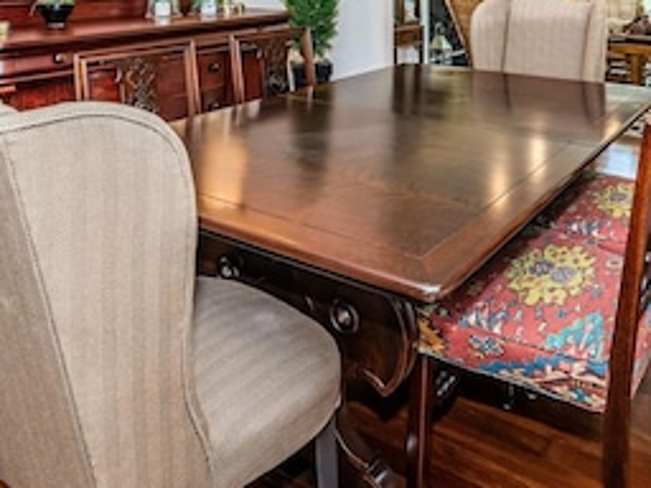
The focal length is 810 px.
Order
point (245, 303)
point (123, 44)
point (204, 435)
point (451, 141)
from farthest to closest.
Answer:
point (123, 44) > point (451, 141) > point (245, 303) > point (204, 435)

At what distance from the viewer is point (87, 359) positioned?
3.48 ft

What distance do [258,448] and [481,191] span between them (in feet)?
2.01

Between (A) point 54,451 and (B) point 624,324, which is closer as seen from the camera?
(A) point 54,451

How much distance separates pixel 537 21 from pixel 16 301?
8.71 ft

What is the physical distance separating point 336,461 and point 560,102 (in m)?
1.35

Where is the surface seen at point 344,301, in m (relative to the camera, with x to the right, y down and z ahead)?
(0.04, 0.11, 1.62)

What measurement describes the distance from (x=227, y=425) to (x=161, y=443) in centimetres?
13

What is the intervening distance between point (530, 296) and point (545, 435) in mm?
640

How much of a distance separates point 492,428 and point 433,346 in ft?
1.96

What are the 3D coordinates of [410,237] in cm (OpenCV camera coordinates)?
(14, -1, 131)

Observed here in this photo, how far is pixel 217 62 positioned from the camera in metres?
3.80

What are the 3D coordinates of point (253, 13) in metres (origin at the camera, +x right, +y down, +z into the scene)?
(-0.38, -1.24, 4.31)

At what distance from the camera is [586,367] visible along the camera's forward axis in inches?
58.4

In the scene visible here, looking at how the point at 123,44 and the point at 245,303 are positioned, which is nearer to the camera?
the point at 245,303

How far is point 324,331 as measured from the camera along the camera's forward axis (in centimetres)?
153

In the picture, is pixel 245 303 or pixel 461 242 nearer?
pixel 461 242

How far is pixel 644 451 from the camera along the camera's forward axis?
2.02 m

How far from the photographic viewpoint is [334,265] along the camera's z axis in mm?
1249

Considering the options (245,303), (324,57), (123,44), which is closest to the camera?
(245,303)

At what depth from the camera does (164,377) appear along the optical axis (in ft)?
3.79

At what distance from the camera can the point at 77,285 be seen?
1.01m

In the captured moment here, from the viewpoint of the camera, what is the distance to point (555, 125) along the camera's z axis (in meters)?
2.09
